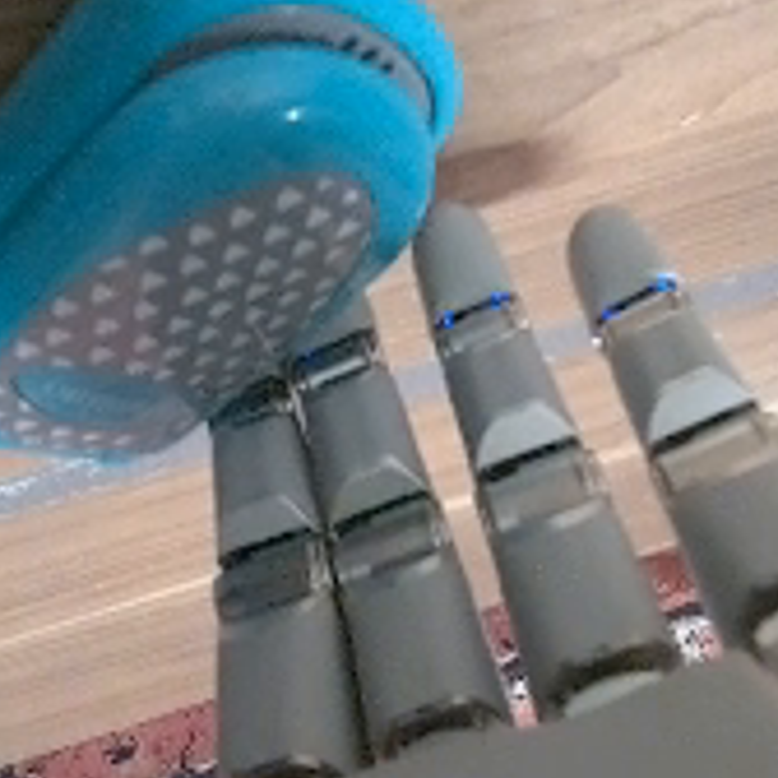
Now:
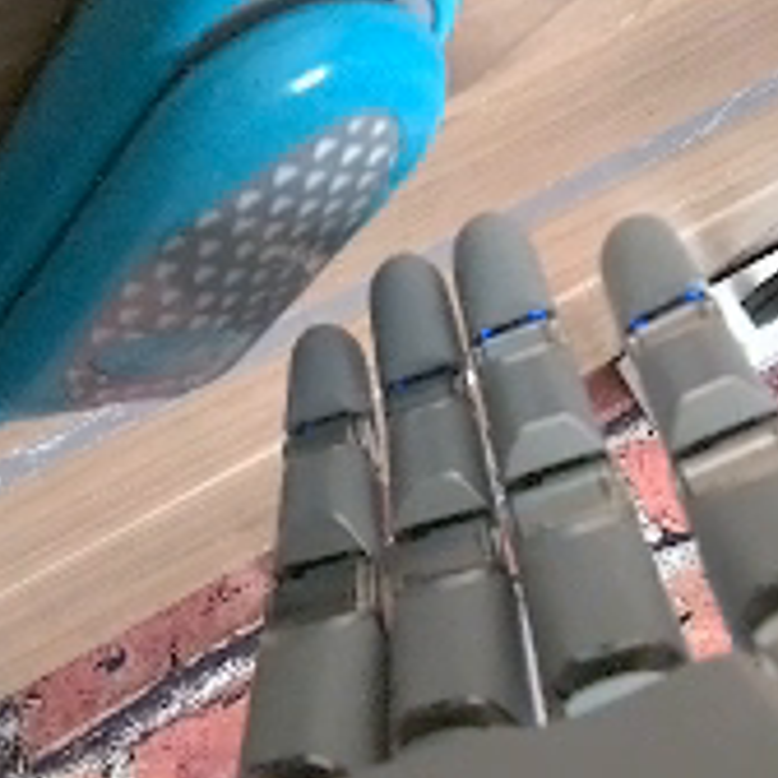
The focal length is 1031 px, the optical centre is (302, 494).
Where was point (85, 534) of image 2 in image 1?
[75, 603]
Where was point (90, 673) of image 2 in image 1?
[96, 759]
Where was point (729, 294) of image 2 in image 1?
out of view
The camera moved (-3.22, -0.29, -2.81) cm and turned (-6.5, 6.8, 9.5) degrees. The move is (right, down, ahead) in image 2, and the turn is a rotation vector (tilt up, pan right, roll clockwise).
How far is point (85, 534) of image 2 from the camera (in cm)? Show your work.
Same point in image 1: (75, 603)
Lens distortion: small, but non-square pixels can throw off triangulation
Depth by eye ≈ 33.4 cm
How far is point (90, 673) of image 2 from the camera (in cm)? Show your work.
Same point in image 1: (96, 759)
Lens distortion: small, but non-square pixels can throw off triangulation
Depth by eye ≈ 49.9 cm
